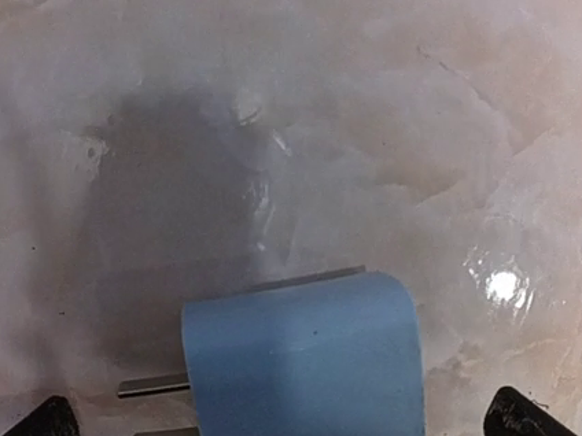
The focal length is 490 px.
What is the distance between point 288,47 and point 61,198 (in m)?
0.061

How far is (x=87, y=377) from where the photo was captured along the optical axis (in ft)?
0.327

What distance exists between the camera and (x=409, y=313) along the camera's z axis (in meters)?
0.084

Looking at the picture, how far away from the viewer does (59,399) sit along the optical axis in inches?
3.59

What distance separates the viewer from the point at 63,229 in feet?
0.320

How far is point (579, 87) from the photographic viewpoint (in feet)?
0.396

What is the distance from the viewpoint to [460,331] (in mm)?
116

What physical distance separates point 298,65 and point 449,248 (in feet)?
0.185

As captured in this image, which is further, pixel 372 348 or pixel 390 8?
pixel 390 8

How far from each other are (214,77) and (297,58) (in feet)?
0.063

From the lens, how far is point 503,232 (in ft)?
0.383

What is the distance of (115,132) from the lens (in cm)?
9.9

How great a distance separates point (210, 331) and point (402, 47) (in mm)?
78

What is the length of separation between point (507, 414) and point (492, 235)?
4.6 centimetres

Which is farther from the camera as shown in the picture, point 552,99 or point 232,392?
point 552,99

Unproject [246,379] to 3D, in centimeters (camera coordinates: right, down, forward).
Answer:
(-0.7, 2.8, 8.0)

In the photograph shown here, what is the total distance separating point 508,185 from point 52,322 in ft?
0.377

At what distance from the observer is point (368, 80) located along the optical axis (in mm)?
108

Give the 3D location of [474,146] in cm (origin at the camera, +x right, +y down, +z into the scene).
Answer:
(4.6, -1.7, 11.4)

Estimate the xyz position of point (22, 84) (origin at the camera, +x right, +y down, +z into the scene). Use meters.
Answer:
(-0.060, -0.029, 0.094)

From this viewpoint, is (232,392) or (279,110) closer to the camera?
(232,392)
